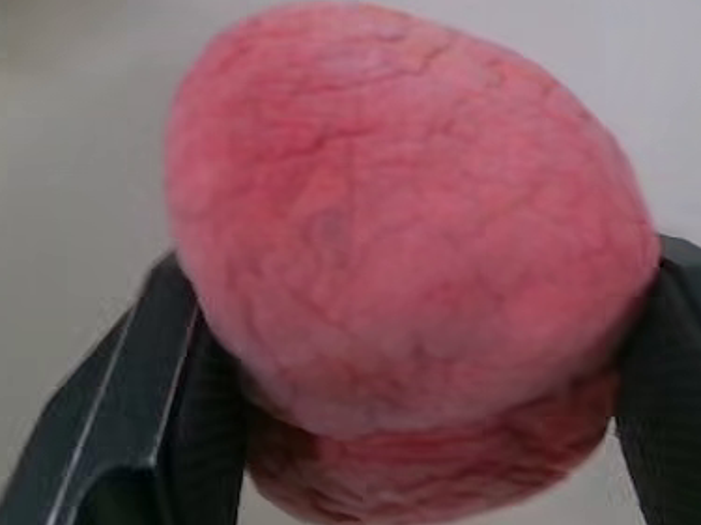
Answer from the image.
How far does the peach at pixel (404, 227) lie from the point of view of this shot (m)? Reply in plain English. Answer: It's roughly 0.064 m from the lens.
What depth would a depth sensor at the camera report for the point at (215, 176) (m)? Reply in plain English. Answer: I'd estimate 0.067 m.
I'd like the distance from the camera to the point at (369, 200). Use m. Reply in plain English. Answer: The point at (369, 200) sits about 0.065 m away.
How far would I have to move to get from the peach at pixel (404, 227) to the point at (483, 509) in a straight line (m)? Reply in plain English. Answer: About 0.034 m.
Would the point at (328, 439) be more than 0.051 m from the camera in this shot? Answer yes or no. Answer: yes
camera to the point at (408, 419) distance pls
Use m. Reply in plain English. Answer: That's 0.069 m.
